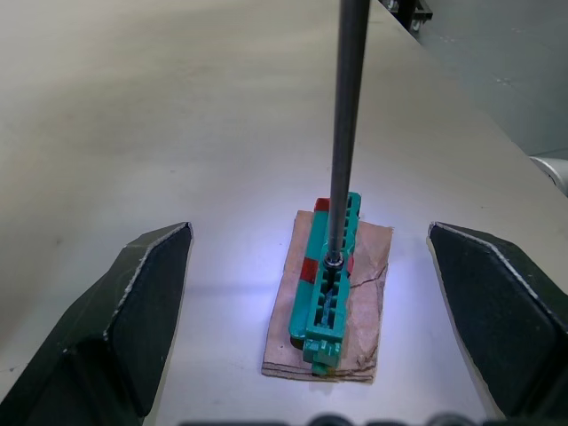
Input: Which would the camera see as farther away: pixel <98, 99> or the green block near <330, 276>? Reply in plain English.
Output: As for pixel <98, 99> and the green block near <330, 276>, the farther away is pixel <98, 99>.
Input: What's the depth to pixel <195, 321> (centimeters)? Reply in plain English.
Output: The distance from the camera to pixel <195, 321> is 9.1 centimeters.
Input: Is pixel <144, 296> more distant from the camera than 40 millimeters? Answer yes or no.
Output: yes
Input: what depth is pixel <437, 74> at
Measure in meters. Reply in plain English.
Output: Pixel <437, 74> is at a depth of 0.174 meters.
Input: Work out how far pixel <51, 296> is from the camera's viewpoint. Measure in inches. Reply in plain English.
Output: Pixel <51, 296> appears at a camera distance of 3.7 inches.
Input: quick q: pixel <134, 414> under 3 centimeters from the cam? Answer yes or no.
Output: no
